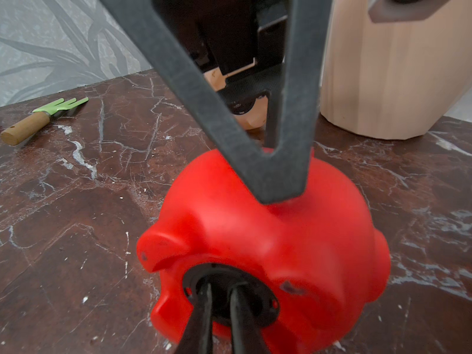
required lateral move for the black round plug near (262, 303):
Right.
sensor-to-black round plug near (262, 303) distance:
78 mm.
